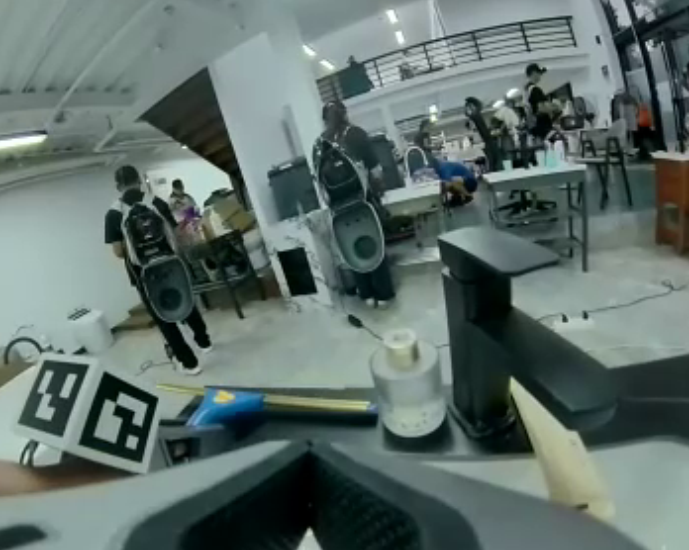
I need to know: is the point at column 482, row 281 nearer the camera than the point at column 224, row 167 is? True or false?

true

What distance separates the point at column 301, row 291 from the camera? In m, please. Use a full sentence.

The camera is separated from the point at column 301, row 291 by 2.54 meters.

Please report the distance between the lens and the point at column 561, row 321. In m, please. Use a full sentence.

The distance from the camera to the point at column 561, row 321 is 1.49 meters.

what's the real distance the point at column 167, row 84 to the point at column 224, row 167
In m, please. Use a full sentence.

As the crow flies, the point at column 167, row 84 to the point at column 224, row 167 is 1.85 meters.

Taking 1.5 meters as the threshold, is the point at column 88, row 188 beyond it from the camera? True or false?

true

Report the depth difference of the point at column 167, row 84 with respect to the point at column 288, row 339. In m, please. Use a full sentence.

The front-to-back separation from the point at column 288, row 339 back to the point at column 167, row 84 is 0.35 meters.

